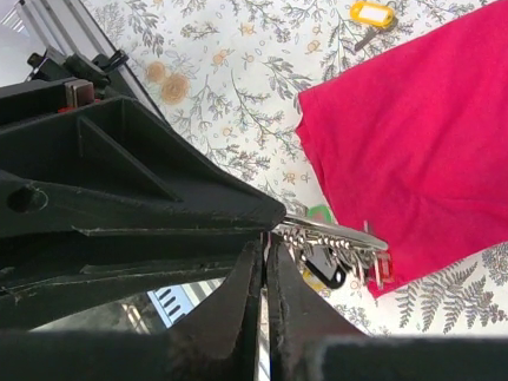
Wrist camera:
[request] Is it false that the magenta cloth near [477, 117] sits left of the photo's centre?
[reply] yes
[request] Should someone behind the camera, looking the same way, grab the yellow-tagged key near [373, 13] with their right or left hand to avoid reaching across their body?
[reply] right
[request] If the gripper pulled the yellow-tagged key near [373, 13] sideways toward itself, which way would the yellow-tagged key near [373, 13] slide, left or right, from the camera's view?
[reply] left
